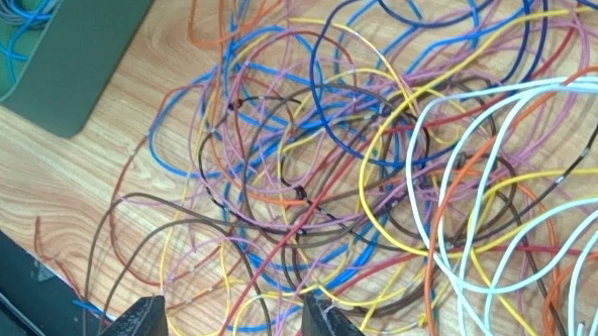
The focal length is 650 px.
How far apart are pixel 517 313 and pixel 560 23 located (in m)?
0.131

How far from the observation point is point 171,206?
36.2 centimetres

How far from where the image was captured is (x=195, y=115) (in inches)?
14.94

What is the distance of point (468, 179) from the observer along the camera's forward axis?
11.60 inches

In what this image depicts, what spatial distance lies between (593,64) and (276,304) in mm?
173

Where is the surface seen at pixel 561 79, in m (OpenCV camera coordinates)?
(0.107, -0.035, 0.285)

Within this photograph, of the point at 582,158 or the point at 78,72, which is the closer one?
the point at 582,158

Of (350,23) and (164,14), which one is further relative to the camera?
(164,14)

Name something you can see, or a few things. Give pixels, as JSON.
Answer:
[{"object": "cables", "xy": [322, 181]}]

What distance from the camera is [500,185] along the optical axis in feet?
0.923

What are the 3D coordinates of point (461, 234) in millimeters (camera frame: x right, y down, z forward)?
(69, 29, 286)

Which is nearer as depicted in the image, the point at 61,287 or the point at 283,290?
the point at 283,290

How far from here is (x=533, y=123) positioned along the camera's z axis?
29.3 cm

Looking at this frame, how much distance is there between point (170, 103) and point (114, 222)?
7.8 centimetres

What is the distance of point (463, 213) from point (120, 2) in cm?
25.0

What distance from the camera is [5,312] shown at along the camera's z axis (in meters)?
0.388

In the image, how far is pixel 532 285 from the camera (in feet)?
0.872

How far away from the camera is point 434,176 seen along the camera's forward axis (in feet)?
0.991
